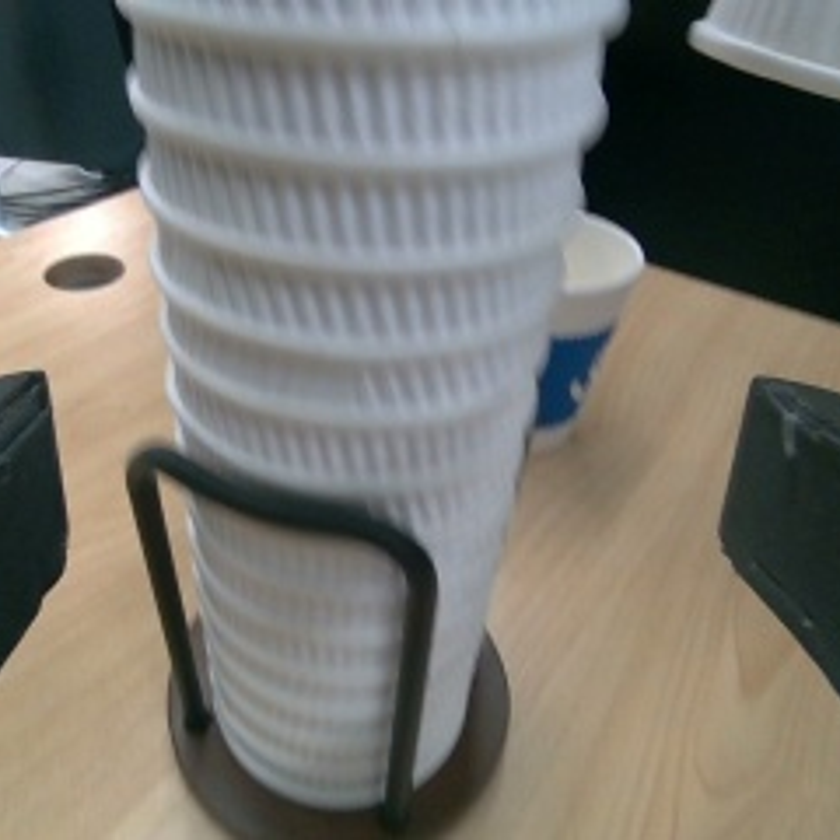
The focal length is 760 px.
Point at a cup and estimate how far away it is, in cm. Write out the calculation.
Location: (600, 253)
Edges: (572, 428), (609, 221)
Apparent span = √((609 − 572)² + (428 − 221)²) = 210 px
True span ≈ 9.1 cm
Depth = focal length × true span / apparent span = 760 × 9.1 / 210 = 32.9 cm
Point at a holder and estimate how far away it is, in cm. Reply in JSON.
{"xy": [442, 796], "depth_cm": 21.4}
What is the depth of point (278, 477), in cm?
13.9
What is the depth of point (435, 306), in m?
0.118
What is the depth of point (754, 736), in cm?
24.3
